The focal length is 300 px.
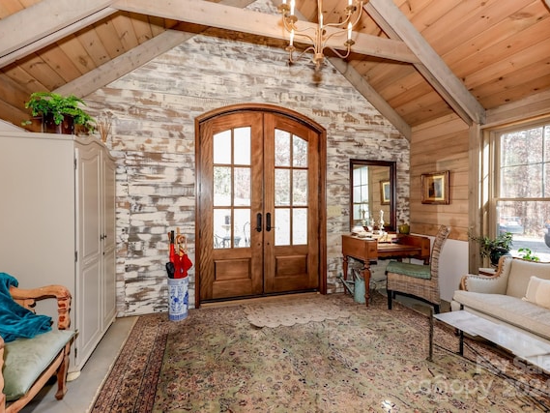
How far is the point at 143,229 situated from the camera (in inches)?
135

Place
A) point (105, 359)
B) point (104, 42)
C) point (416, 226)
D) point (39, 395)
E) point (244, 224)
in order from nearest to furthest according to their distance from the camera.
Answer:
point (39, 395) → point (105, 359) → point (104, 42) → point (244, 224) → point (416, 226)

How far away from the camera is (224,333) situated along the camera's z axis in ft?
9.70

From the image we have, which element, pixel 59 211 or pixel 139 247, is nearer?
pixel 59 211

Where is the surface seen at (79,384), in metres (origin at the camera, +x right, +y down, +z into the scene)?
(-1.42, 1.29, 2.14)

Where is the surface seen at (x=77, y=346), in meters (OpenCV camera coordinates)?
(-1.50, 1.06, 2.23)

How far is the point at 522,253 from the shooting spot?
3.39 meters

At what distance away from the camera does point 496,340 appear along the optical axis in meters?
2.13

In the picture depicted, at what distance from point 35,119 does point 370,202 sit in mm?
4203

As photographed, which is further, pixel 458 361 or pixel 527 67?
pixel 527 67

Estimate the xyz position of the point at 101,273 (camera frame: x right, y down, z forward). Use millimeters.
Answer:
(-1606, 618, 2733)

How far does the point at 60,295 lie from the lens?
6.62ft

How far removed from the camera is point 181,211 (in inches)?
140

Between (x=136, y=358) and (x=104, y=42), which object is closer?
(x=136, y=358)

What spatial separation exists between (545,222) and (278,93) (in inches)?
132

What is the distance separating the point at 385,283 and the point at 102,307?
3.72 m

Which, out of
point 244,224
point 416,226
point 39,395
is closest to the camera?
point 39,395

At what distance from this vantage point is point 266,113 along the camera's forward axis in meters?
3.98

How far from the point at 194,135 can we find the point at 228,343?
235 cm

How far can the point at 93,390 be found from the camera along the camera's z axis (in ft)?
6.82

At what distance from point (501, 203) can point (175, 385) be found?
3.98m

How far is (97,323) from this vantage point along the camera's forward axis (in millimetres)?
2615

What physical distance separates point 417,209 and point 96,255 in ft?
14.0
